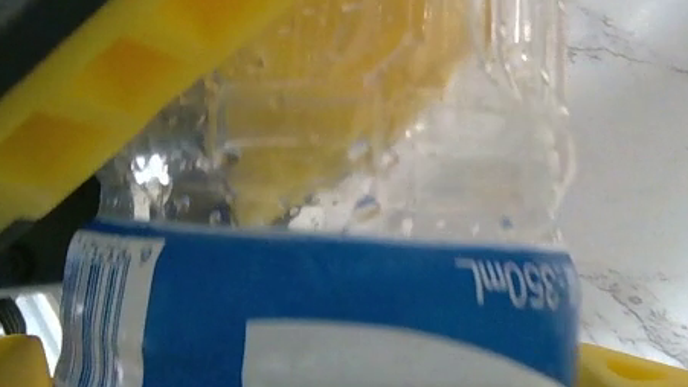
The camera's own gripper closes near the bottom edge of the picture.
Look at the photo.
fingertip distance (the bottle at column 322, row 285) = 38 millimetres
